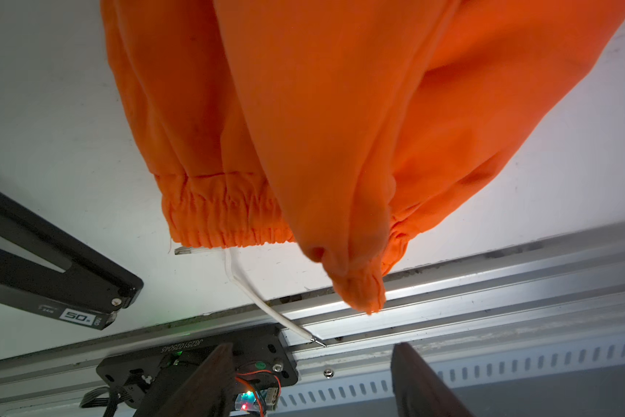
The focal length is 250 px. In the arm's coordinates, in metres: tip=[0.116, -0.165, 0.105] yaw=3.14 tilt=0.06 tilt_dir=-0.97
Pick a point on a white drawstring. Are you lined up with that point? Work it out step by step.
White drawstring: pixel (231, 260)
Where the gripper would land: (321, 231)
Gap right in the image ≈ -0.075 m
Gap up in the image ≈ -0.028 m
Image right, in the arm's axes = (cos(yaw), sin(yaw)) = (cos(3.14), sin(3.14)) = (-1.000, 0.002)
Image up, in the arm's axes = (-sin(yaw), cos(yaw)) = (-0.002, -1.000)
Move = gap right × image right + gap up × image up = -0.075 × (-1.000, 0.002) + (-0.028) × (-0.002, -1.000) = (0.075, 0.028) m
Goal = tip + move = (0.116, -0.165) + (0.075, 0.028) = (0.191, -0.137) m
Length of the move = √(0.075² + 0.028²) = 0.080 m
Lined up (within 0.02 m)? 0.080 ≥ 0.02, so no
